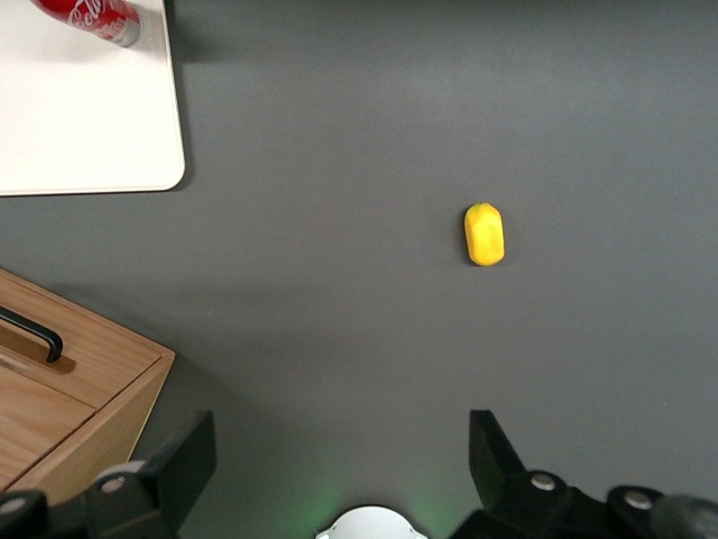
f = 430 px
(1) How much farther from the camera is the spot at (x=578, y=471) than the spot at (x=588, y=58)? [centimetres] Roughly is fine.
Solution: 15
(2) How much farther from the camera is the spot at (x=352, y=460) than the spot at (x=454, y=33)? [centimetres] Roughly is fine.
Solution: 16
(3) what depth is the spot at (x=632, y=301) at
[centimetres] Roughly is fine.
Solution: 61
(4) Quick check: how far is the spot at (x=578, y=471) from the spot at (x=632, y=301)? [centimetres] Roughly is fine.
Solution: 29
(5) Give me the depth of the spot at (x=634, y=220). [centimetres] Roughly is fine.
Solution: 58
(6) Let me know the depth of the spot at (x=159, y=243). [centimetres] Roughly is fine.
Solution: 60
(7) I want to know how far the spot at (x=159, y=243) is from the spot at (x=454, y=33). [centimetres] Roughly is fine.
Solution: 47
